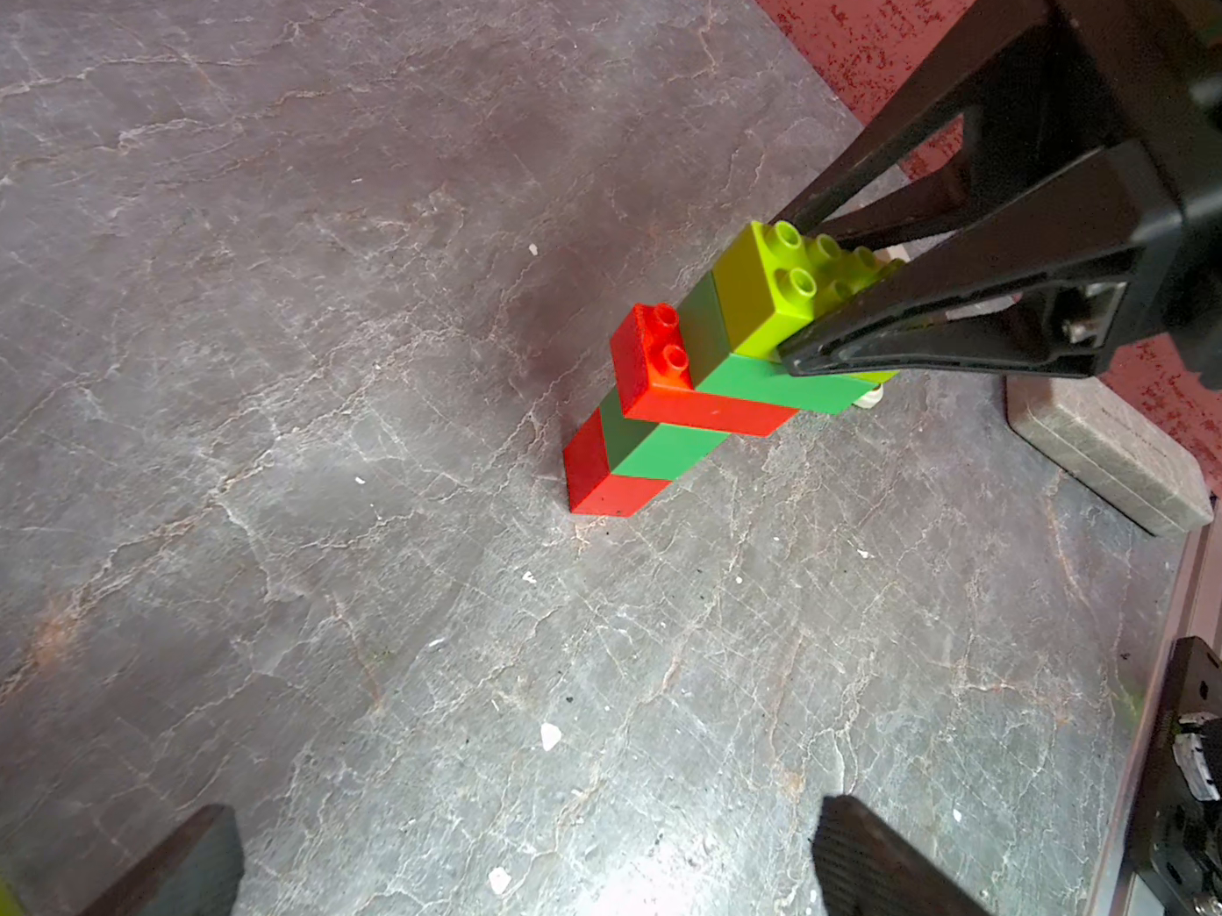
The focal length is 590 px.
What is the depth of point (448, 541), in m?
0.246
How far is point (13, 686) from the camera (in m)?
0.176
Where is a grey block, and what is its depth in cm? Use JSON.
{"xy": [1070, 417], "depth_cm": 42.6}
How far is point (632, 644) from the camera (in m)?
0.258
